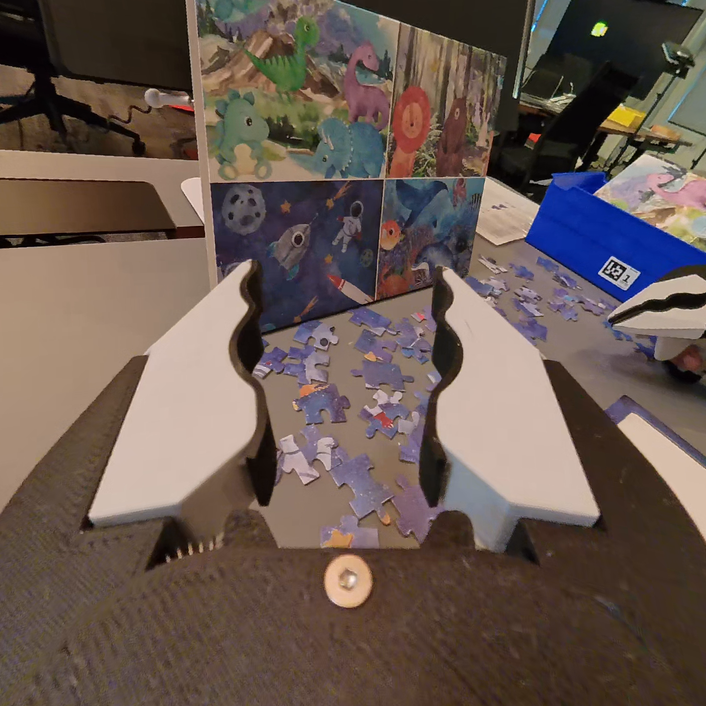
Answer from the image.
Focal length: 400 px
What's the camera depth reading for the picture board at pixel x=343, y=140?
27.7 centimetres

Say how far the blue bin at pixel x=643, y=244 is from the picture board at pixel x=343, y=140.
42.4 centimetres

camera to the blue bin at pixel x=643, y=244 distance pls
48.4 centimetres

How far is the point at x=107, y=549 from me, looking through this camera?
6.1 centimetres

